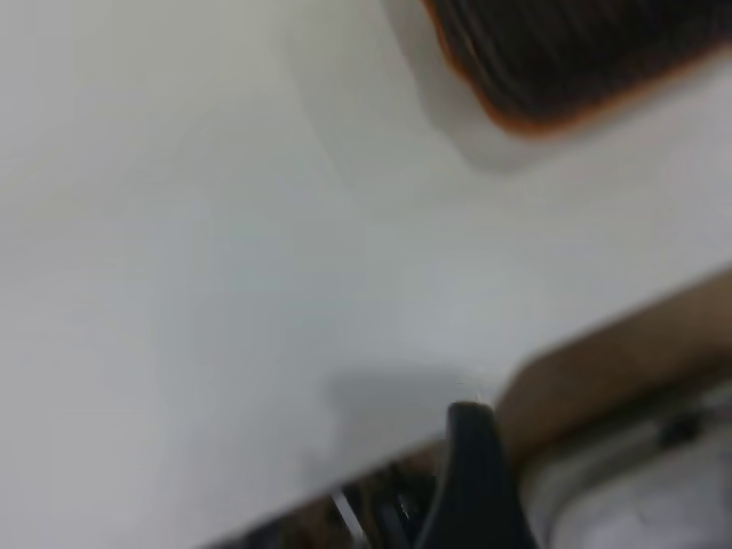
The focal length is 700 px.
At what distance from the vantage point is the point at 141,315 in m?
0.541

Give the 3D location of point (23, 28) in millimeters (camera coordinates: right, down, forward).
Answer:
(-284, -208, 574)

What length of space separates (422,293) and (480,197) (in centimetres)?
8.6

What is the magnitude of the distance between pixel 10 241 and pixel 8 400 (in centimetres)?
12.3

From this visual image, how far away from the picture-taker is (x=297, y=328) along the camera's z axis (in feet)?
1.740

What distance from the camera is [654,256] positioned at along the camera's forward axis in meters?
0.523

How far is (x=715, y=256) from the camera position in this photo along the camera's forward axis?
20.62 inches

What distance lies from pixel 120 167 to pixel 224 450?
23.5 cm

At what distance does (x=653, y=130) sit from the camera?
53.4 cm

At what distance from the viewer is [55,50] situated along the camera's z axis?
0.570m

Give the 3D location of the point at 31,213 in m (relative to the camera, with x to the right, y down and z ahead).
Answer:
(-0.268, -0.055, 0.555)

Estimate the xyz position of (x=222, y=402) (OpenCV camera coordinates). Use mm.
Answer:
(-114, 90, 528)

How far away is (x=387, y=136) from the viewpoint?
54.3 cm

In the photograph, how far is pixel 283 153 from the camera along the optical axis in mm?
548

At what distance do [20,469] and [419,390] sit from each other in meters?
0.307

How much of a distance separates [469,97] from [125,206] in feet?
0.921

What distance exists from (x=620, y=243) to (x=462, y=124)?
0.488 feet

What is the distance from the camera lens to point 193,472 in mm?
524
